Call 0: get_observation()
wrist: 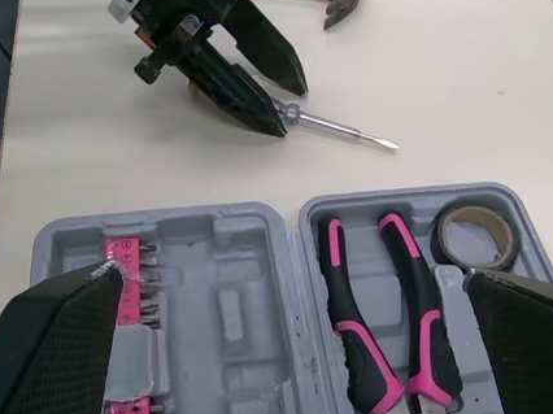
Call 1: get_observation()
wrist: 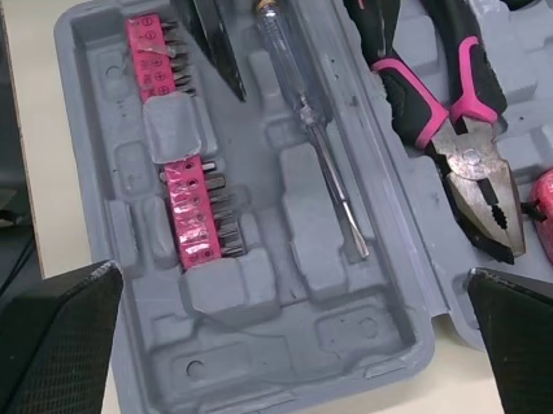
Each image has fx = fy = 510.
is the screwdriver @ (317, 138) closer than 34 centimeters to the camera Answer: yes
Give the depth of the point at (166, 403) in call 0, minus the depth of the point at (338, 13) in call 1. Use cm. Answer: -3.3 centimeters
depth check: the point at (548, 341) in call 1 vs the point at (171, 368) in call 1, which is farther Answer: the point at (171, 368) in call 1
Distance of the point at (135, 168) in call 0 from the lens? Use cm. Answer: 29.0 centimeters
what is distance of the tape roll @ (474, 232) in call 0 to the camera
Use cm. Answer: 27.1 centimeters
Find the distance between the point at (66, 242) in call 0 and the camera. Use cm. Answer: 25.2 centimeters
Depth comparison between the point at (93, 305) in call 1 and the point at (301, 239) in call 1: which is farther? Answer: the point at (301, 239) in call 1
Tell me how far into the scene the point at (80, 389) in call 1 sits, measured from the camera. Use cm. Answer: 7.4 centimeters
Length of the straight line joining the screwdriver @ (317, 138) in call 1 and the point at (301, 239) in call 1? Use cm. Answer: 4.7 centimeters
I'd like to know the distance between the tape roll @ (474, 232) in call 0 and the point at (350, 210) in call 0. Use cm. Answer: 6.7 centimeters
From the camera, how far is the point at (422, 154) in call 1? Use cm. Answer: 22.7 centimeters
